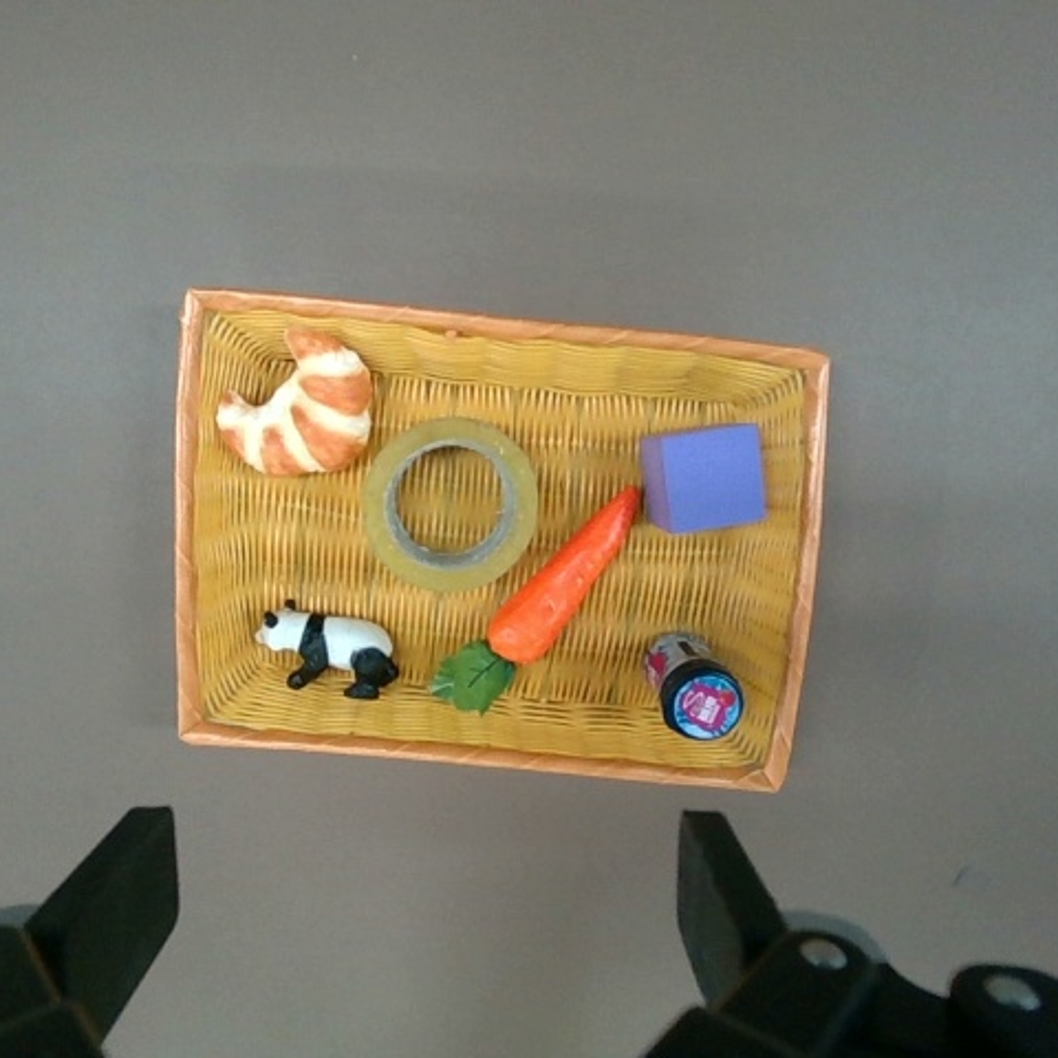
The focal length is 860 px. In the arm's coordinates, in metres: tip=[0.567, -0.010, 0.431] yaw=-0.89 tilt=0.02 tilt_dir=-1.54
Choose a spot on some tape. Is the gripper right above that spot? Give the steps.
Tape: at (441, 571)
Where the gripper would land: (455, 575)
Offset right in the image ≈ -0.008 m
Offset up in the image ≈ 0.003 m
Image right, in the arm's axes = (cos(yaw), sin(yaw)) = (cos(-0.89), sin(-0.89)) = (0.629, -0.777)
Image up, in the arm's axes = (-sin(yaw), cos(yaw)) = (0.777, 0.629)
Move = offset right × image right + offset up × image up = -0.008 × (0.629, -0.777) + 0.003 × (0.777, 0.629) = (-0.003, 0.008) m
Target = tip + move = (0.567, -0.010) + (-0.003, 0.008) = (0.564, -0.002) m
Distance to move = √((-0.003)² + 0.008²) = 0.009 m
Lined up (within 0.02 m)? 0.009 < 0.02, so yes
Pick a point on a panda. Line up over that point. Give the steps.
Panda: at (349, 644)
Where the gripper would land: (455, 575)
Offset right in the image ≈ -0.071 m
Offset up in the image ≈ -0.047 m
Image right, in the arm's axes = (cos(yaw), sin(yaw)) = (cos(-0.89), sin(-0.89)) = (0.629, -0.777)
Image up, in the arm's axes = (-sin(yaw), cos(yaw)) = (0.777, 0.629)
Move = offset right × image right + offset up × image up = -0.071 × (0.629, -0.777) + (-0.047) × (0.777, 0.629) = (-0.081, 0.026) m
Target = tip + move = (0.567, -0.010) + (-0.081, 0.026) = (0.486, 0.016) m
Distance to move = √((-0.081)² + 0.026²) = 0.085 m
Lined up before the move (within 0.02 m)? 0.085 ≥ 0.02, so no
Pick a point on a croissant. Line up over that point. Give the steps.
Croissant: at (309, 428)
Where the gripper would land: (455, 575)
Offset right in the image ≈ -0.088 m
Offset up in the image ≈ 0.095 m
Image right, in the arm's axes = (cos(yaw), sin(yaw)) = (cos(-0.89), sin(-0.89)) = (0.629, -0.777)
Image up, in the arm's axes = (-sin(yaw), cos(yaw)) = (0.777, 0.629)
Move = offset right × image right + offset up × image up = -0.088 × (0.629, -0.777) + 0.095 × (0.777, 0.629) = (0.018, 0.128) m
Target = tip + move = (0.567, -0.010) + (0.018, 0.128) = (0.585, 0.118) m
Distance to move = √(0.018² + 0.128²) = 0.129 m
Lined up before the move (within 0.02 m)? 0.129 ≥ 0.02, so no
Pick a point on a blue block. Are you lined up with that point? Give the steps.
Blue block: at (702, 472)
Where the gripper would land: (455, 575)
Offset right in the image ≈ 0.153 m
Offset up in the image ≈ 0.063 m
Image right, in the arm's axes = (cos(yaw), sin(yaw)) = (cos(-0.89), sin(-0.89)) = (0.629, -0.777)
Image up, in the arm's axes = (-sin(yaw), cos(yaw)) = (0.777, 0.629)
Move = offset right × image right + offset up × image up = 0.153 × (0.629, -0.777) + 0.063 × (0.777, 0.629) = (0.145, -0.079) m
Target = tip + move = (0.567, -0.010) + (0.145, -0.079) = (0.712, -0.089) m
Distance to move = √(0.145² + (-0.079)²) = 0.165 m
Lined up (within 0.02 m)? 0.165 ≥ 0.02, so no
